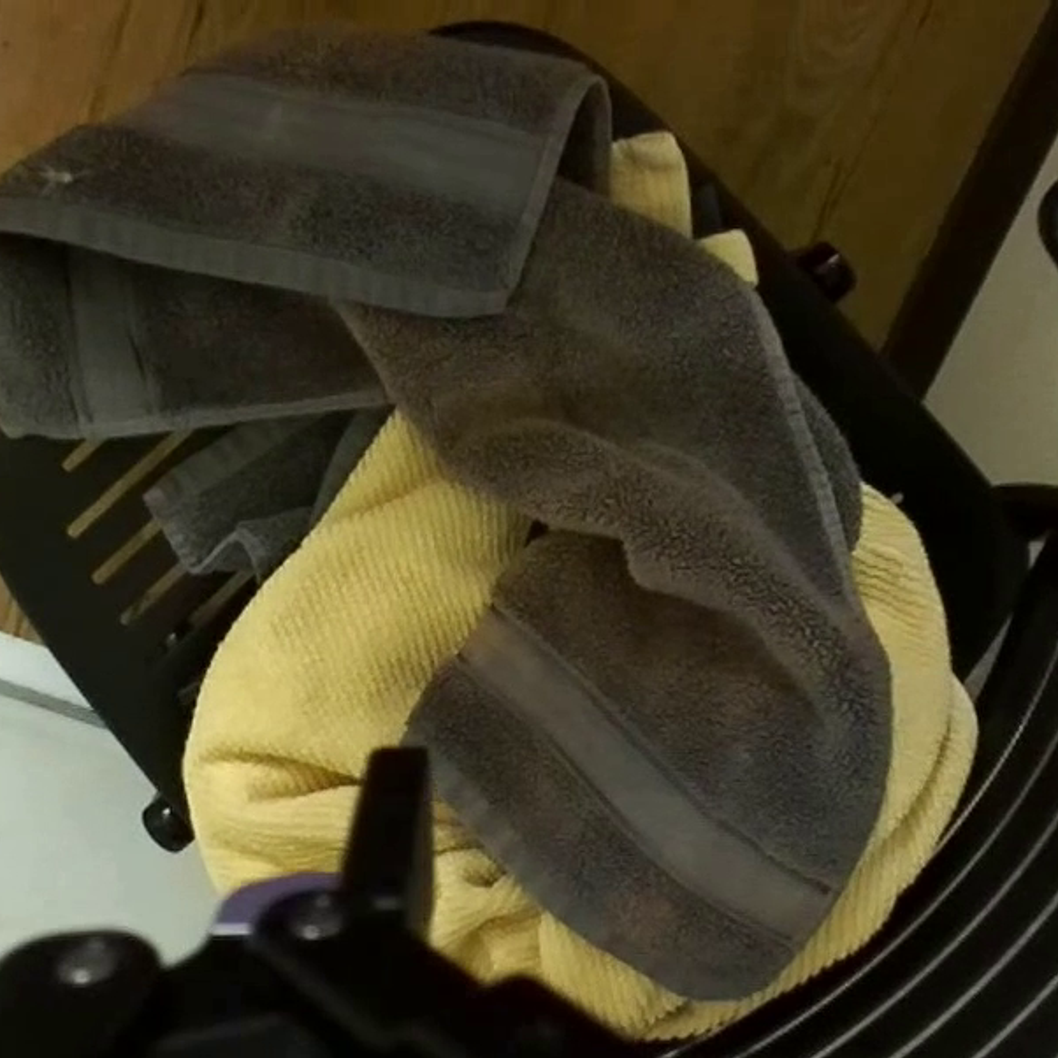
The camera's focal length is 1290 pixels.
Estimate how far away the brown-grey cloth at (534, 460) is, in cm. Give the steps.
Physical span ≈ 46.5 cm
Opposite edges: (139, 108), (884, 772)
Span in the image = √((884 - 139)² + (772 - 108)²) = 998 px
Depth = focal length · physical span / span in the image = 1290 · 46.5 / 998 = 60.1 cm
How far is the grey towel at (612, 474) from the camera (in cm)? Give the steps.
Physical span ≈ 38.3 cm
Opposite edges: (566, 184), (696, 996)
Span in the image = √((696 - 566)² + (996 - 184)²) = 822 px
Depth = focal length · physical span / span in the image = 1290 · 38.3 / 822 = 60.1 cm
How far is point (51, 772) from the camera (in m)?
1.093
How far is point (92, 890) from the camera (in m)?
0.952
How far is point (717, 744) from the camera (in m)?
0.589
